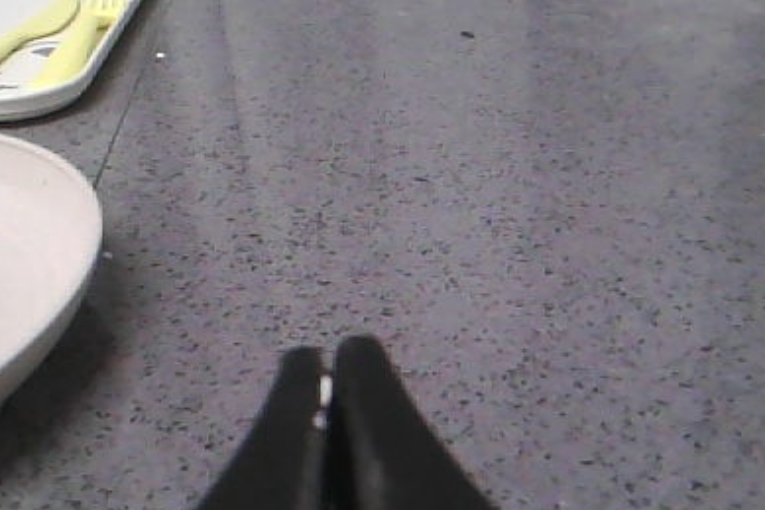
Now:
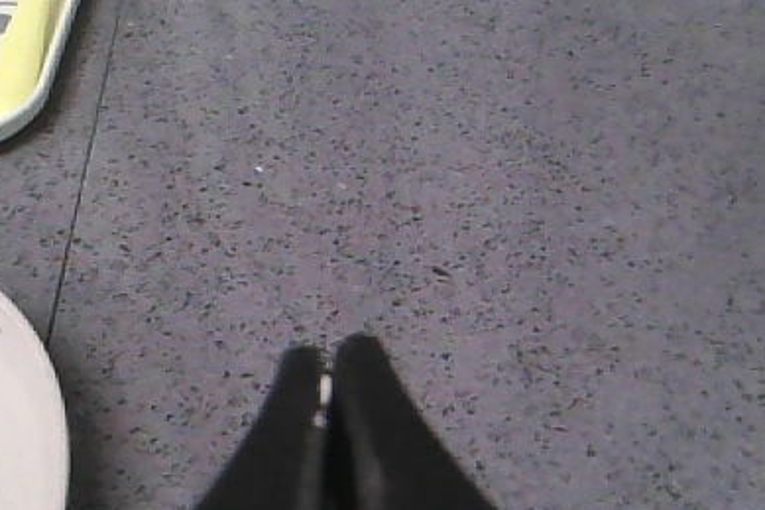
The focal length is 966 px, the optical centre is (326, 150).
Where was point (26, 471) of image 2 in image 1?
[64, 262]
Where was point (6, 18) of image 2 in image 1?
[53, 49]
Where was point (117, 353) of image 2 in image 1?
[142, 223]
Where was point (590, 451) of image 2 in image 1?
[552, 267]
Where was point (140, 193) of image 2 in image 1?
[165, 140]
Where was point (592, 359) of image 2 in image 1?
[554, 220]
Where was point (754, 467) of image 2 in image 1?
[694, 274]
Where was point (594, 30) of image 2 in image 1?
[558, 52]
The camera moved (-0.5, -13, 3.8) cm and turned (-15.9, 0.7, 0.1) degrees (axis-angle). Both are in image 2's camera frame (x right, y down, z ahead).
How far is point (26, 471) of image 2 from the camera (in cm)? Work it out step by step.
Match in image 1: (64, 262)
Lens distortion: small
Corrected for the turn = (64, 262) rotated by (15.9, -0.7, -0.1) degrees = (49, -8)
Disparity in y = -8 - 471 = -479 px
Pixels from centre = -8 - 150 = -158 px
Depth = (focal length * move down - pixels from centre * move ahead) / disparity = (966 * (-13) - (-158) * 3.8) / (-479) = (-12558 - (-600.4)) / (-479) = -11957.6 / (-479) = 25.0 cm
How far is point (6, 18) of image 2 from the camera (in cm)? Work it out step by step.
Match in image 1: (53, 49)
Lens distortion: small
Corrected for the turn = (53, 49) rotated by (15.9, -0.7, -0.1) degrees = (20, -238)
Disparity in y = -238 - 18 = -256 px
Pixels from centre = -238 - 150 = -388 px
Depth = (focal length * move down - pixels from centre * move ahead) / disparity = (966 * (-13) - (-388) * 3.8) / (-256) = (-12558 - (-1474.4)) / (-256) = -11083.6 / (-256) = 43.3 cm
